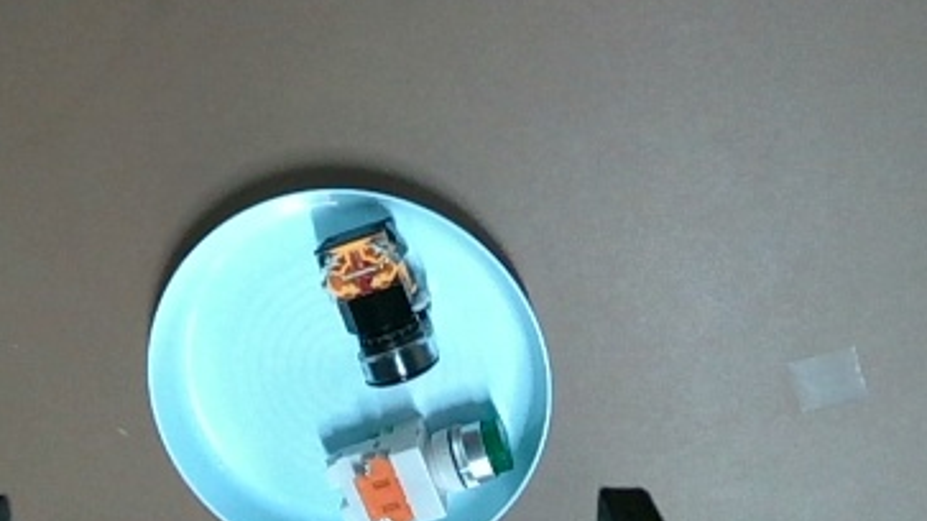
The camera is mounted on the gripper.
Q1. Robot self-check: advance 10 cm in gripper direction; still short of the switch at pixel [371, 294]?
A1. yes

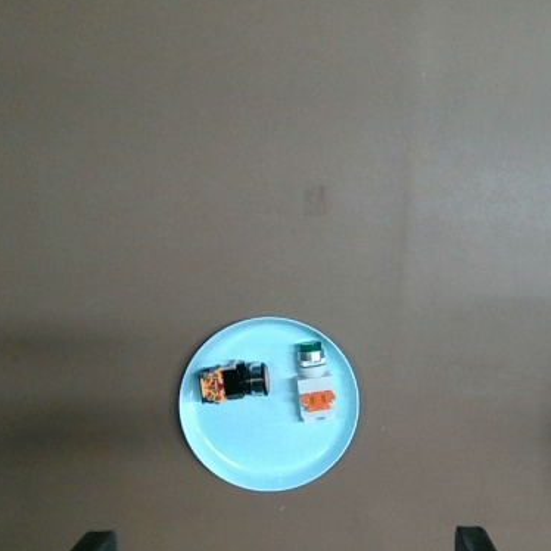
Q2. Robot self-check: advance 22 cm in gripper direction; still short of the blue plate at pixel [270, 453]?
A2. yes

